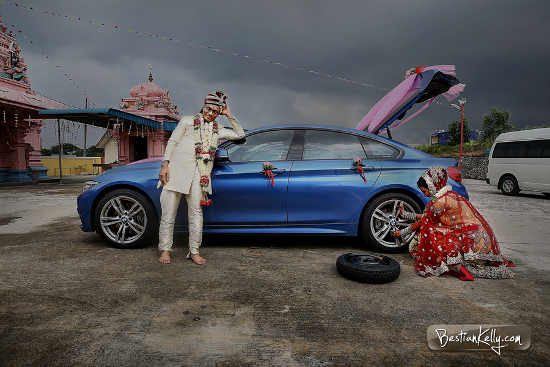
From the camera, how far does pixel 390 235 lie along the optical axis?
3.57 metres

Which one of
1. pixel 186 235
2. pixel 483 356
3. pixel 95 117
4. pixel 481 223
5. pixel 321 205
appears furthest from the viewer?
pixel 95 117

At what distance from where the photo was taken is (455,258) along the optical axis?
2.81m

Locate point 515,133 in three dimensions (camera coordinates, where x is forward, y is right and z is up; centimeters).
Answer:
(1086, 860, 180)

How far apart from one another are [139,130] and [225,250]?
22.0 metres

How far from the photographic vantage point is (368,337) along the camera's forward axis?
6.03 feet

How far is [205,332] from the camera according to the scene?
1.88m

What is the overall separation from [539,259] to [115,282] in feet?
14.7

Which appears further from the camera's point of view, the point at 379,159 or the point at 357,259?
the point at 379,159

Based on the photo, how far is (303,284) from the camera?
8.70 feet

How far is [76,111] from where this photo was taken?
46.8 feet

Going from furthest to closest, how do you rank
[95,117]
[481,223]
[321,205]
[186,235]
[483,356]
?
[95,117]
[186,235]
[321,205]
[481,223]
[483,356]

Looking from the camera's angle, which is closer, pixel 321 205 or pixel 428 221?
pixel 428 221

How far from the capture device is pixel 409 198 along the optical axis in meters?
3.53

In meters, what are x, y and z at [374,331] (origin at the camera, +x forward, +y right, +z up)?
(1.90, 0.63, -0.93)

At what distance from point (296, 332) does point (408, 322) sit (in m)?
0.76

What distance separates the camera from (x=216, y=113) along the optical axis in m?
3.36

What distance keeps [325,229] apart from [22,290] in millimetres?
2850

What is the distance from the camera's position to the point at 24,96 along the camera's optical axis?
1434 centimetres

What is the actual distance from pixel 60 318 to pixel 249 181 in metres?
2.06

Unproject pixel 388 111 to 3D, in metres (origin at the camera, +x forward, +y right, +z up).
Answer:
(4.39, 1.64, 1.04)

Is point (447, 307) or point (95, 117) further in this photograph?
point (95, 117)

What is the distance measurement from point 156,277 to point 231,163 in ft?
4.86
